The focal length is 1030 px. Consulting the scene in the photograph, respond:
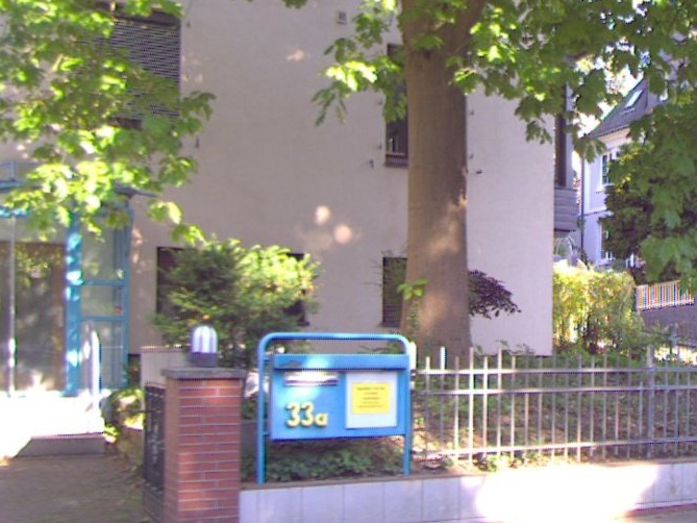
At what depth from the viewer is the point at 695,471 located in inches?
331

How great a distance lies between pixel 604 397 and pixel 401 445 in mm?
3042

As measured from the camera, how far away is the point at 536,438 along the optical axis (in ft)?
26.5

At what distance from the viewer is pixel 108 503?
8611mm

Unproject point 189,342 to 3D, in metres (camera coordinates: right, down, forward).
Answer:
(-1.04, 0.52, 7.06)

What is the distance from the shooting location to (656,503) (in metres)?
8.19

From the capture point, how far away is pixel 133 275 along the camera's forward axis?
15.0 meters

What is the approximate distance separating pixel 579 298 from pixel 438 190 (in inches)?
434

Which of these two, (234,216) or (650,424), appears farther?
(234,216)

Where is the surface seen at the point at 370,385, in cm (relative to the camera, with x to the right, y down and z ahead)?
(17, 87, 744)

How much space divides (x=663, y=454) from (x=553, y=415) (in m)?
1.09

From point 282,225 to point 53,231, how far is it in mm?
3132

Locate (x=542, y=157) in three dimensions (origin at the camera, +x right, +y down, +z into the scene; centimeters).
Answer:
(328, -170, 1717)

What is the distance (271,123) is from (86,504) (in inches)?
324

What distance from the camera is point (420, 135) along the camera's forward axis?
10.1 meters

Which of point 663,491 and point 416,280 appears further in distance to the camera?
point 416,280

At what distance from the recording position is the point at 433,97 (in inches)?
397

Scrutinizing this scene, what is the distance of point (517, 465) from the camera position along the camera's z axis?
7792 millimetres

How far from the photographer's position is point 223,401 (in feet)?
22.9

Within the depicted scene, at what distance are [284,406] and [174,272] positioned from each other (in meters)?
1.39

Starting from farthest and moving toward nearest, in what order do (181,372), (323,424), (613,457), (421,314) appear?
1. (421,314)
2. (613,457)
3. (323,424)
4. (181,372)

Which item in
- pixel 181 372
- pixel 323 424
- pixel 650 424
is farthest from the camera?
pixel 650 424

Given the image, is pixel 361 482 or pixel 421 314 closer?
pixel 361 482
